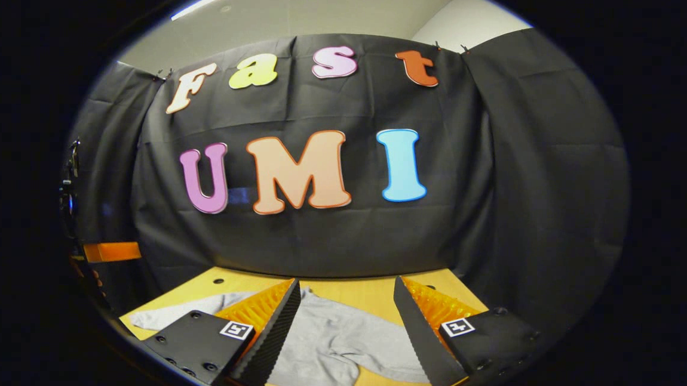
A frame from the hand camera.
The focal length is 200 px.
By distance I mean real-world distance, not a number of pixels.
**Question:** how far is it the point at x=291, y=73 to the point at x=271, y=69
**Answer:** 4.7 inches

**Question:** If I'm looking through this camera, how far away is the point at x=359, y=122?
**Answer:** 28.5 inches

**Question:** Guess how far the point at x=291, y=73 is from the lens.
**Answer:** 27.9 inches

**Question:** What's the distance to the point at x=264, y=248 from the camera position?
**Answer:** 27.5 inches

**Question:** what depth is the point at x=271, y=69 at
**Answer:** 27.6 inches

